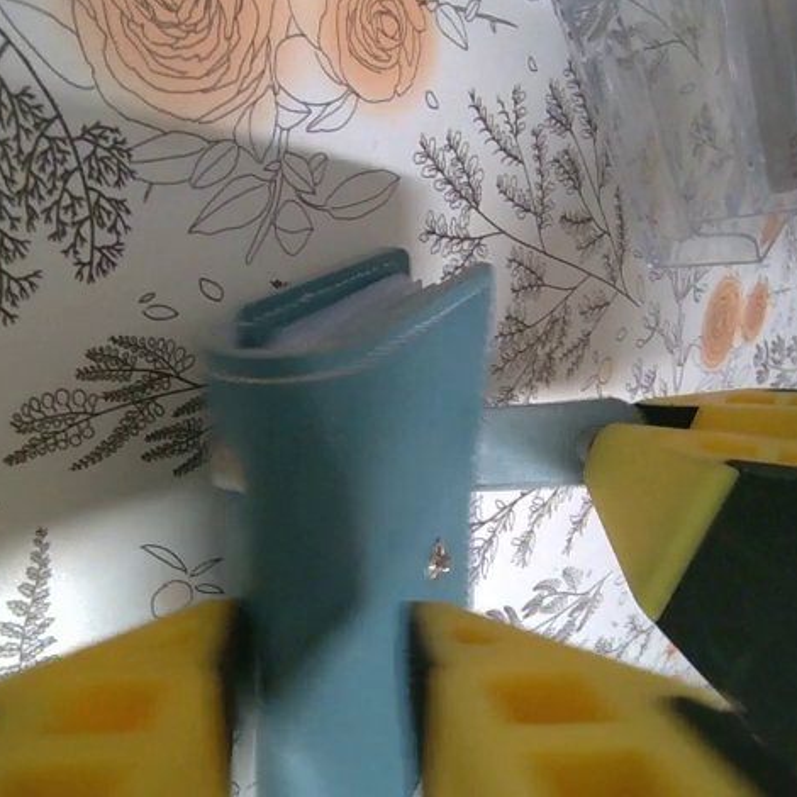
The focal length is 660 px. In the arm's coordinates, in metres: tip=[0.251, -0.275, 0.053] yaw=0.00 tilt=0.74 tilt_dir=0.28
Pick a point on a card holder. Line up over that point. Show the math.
Card holder: pixel (331, 516)
Going straight down, the gripper lands at: (183, 537)
Gap right in the picture: about -0.006 m (measured in the arm's xy plane; from this camera angle, the point appears right of the landing spot)
Gap up in the picture: about 0.023 m
Picture right, in the arm's axes = (cos(yaw), sin(yaw)) = (cos(0.00), sin(0.00)) = (1.000, 0.000)
Picture up, in the arm's axes = (-sin(yaw), cos(yaw)) = (0.000, 1.000)
Move = gap right * picture right + gap up * picture up = -0.006 * (1.000, 0.000) + 0.023 * (0.000, 1.000) = (-0.006, 0.023) m
Target = tip + move = (0.251, -0.275) + (-0.006, 0.023) = (0.245, -0.252) m
Length of the move = sqrt((-0.006)^2 + 0.023^2) = 0.024 m
Lined up already (within 0.02 m)? 0.024 >= 0.02, so no
